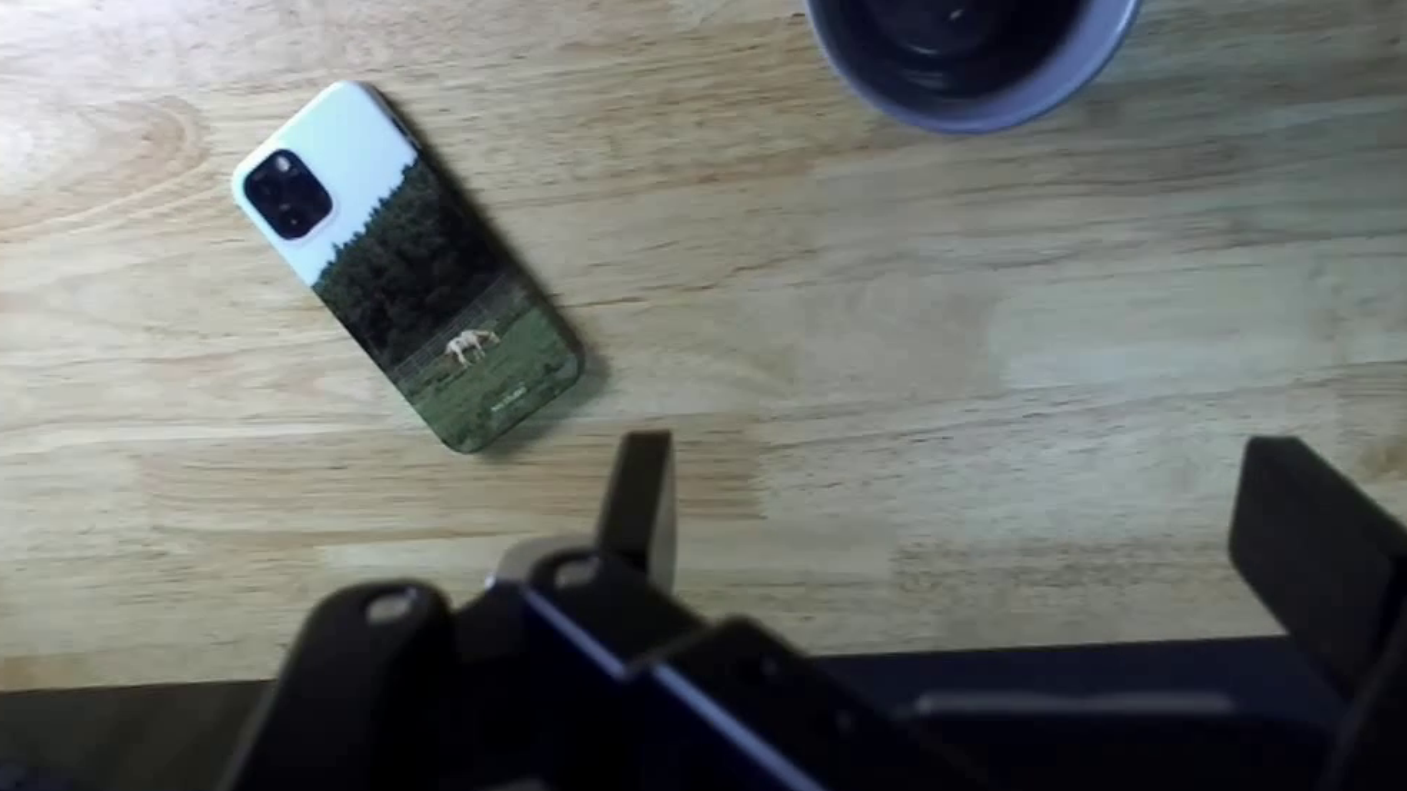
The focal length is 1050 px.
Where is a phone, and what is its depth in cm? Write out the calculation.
Location: (362, 216)
Opposite edges: (286, 124), (531, 411)
Size in the image = √((531 - 286)² + (411 - 124)²) = 377 px
Actual size ≈ 14.7 cm
Distance = focal length × actual size / size in the image = 1050 × 14.7 / 377 = 40.9 cm
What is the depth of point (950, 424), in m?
0.430
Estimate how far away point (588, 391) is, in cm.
44.1
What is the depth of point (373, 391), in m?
0.450
